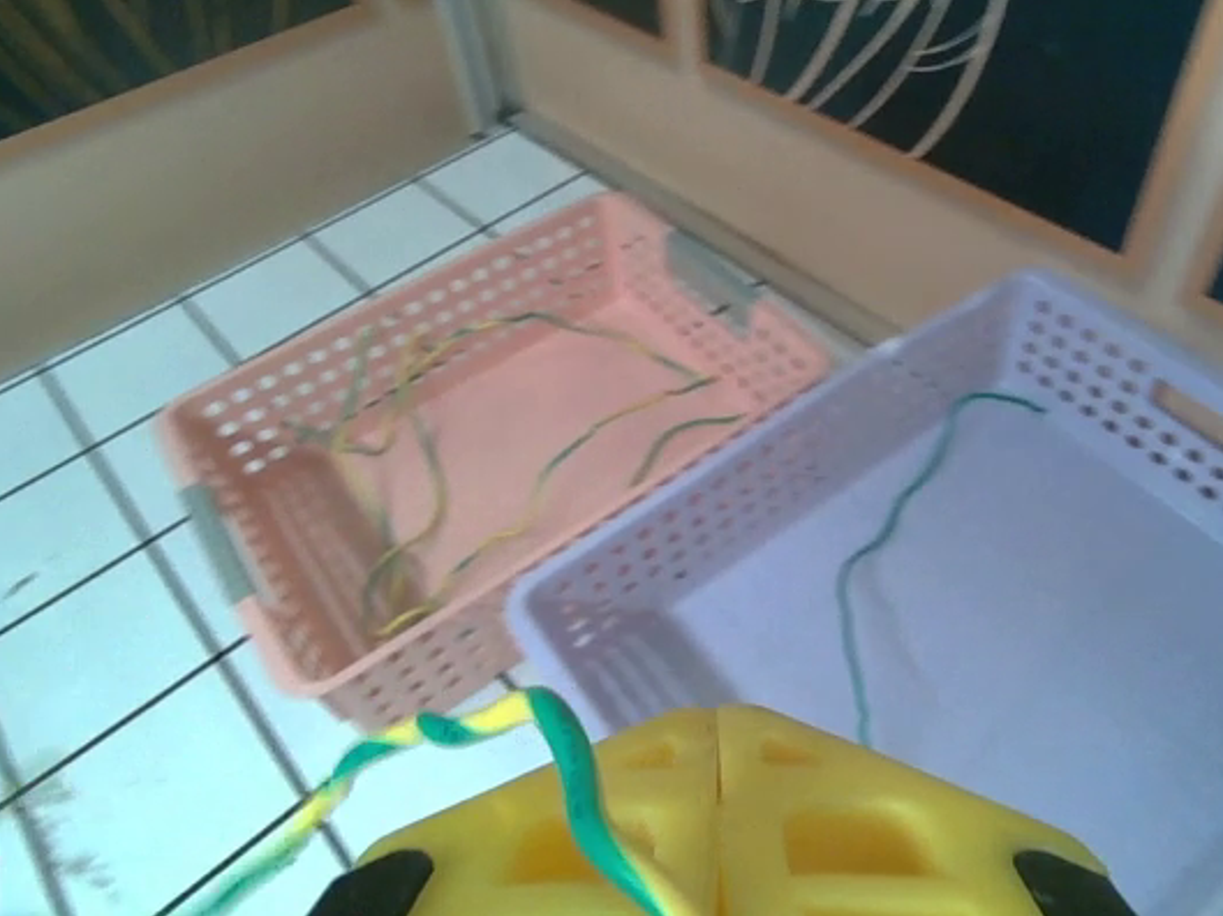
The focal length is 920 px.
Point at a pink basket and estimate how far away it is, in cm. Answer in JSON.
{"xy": [519, 389], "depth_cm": 57.3}
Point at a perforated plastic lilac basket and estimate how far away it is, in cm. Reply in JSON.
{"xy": [1145, 632], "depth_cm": 43.7}
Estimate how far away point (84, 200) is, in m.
0.656
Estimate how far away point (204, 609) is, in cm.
48.6
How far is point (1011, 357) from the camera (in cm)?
52.5
